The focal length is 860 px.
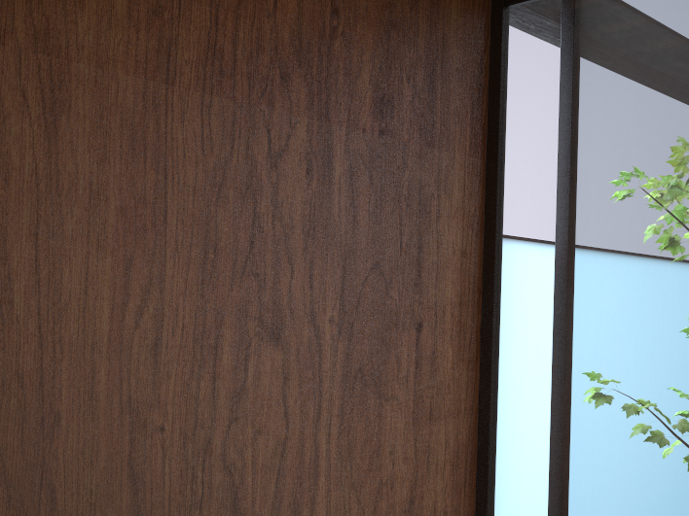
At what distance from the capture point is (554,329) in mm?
2448

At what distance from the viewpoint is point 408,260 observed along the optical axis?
2.39 meters

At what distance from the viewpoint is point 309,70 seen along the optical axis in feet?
7.01

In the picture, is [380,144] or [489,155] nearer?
[380,144]

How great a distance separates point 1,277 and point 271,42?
0.84 metres

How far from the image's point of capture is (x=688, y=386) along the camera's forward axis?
2156 millimetres

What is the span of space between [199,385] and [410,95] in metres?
1.01

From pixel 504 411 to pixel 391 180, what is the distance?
0.79 meters

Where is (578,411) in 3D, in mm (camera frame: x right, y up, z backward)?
(653, -429, -2377)

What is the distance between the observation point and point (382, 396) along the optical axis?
2.31 meters

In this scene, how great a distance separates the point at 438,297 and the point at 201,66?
3.18 feet

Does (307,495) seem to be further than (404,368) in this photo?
No

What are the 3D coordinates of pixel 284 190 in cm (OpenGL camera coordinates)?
(-14, 16, -208)

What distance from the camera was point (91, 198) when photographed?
173cm

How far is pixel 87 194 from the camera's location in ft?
5.67

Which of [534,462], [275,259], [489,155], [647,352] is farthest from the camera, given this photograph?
[489,155]

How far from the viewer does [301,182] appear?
2116 millimetres

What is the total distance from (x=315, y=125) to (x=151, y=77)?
18.3 inches

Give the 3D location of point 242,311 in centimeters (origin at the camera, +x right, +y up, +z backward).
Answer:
(-23, -12, -199)

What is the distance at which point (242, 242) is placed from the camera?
1.99 metres

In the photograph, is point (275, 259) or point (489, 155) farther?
point (489, 155)

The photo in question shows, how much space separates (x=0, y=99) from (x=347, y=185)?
891 mm

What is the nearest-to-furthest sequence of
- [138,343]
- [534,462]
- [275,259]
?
[138,343] < [275,259] < [534,462]
